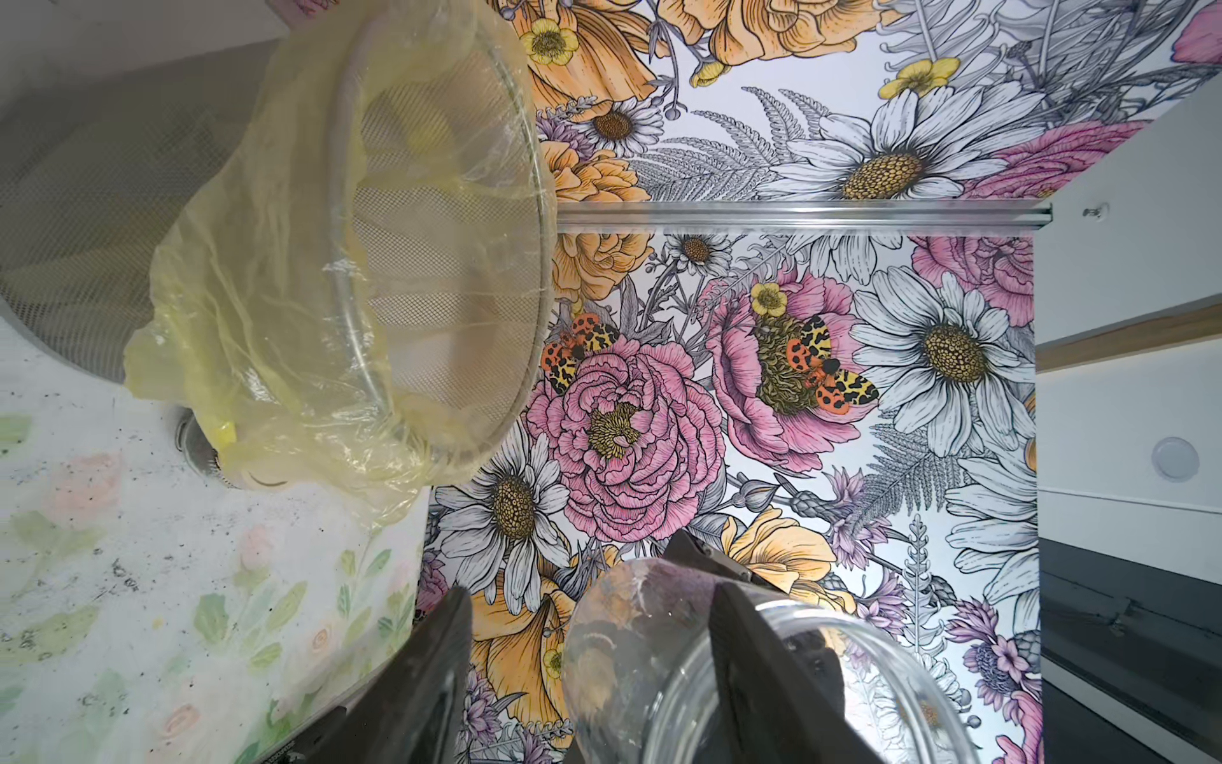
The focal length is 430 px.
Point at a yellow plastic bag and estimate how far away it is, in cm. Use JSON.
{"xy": [350, 274], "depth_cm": 16.6}
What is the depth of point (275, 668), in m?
0.47
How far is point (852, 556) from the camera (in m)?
0.67
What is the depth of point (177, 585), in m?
0.37
